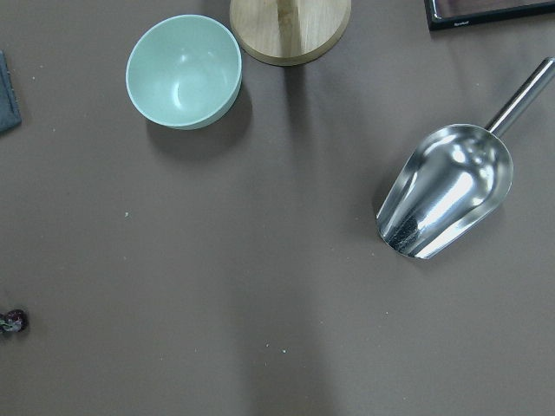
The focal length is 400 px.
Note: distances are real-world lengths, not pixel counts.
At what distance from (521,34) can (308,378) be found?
452 millimetres

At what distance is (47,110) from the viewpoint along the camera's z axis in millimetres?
529

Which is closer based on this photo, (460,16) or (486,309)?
(486,309)

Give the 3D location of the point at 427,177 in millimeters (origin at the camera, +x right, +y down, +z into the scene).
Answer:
(154, -31, 417)

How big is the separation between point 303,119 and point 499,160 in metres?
0.214

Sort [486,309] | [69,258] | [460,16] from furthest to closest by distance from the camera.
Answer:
[69,258]
[460,16]
[486,309]

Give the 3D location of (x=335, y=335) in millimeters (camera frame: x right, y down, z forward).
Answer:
(61, 139, 432)

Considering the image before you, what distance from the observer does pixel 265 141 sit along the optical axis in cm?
47.8

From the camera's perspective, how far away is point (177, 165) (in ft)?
1.606

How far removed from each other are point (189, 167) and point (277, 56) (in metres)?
0.170

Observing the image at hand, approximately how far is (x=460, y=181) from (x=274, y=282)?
0.738 ft

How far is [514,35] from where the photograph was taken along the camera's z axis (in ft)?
1.489

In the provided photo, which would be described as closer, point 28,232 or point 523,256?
point 523,256

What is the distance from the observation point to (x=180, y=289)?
0.464 meters

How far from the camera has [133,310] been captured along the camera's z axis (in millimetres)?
469

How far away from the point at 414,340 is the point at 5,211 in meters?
0.519

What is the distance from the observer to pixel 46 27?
55.0 cm

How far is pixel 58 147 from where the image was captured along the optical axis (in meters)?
0.518

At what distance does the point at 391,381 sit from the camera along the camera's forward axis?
1.365ft

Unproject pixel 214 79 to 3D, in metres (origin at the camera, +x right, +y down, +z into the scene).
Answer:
(-0.078, -0.156, 0.490)

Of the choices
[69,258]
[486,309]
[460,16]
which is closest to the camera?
[486,309]

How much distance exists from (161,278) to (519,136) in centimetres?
43.1

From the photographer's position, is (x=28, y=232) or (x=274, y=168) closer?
(x=274, y=168)
